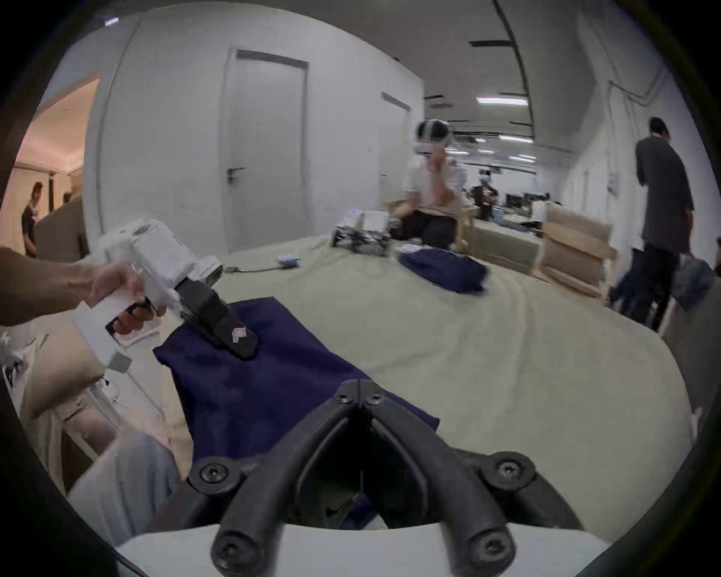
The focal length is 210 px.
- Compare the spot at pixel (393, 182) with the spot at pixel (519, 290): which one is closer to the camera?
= spot at pixel (519, 290)
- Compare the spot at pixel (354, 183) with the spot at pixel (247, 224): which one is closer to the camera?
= spot at pixel (247, 224)
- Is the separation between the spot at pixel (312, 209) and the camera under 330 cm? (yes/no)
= yes
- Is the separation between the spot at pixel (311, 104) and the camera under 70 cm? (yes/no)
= no
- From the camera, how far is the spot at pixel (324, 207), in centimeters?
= 225
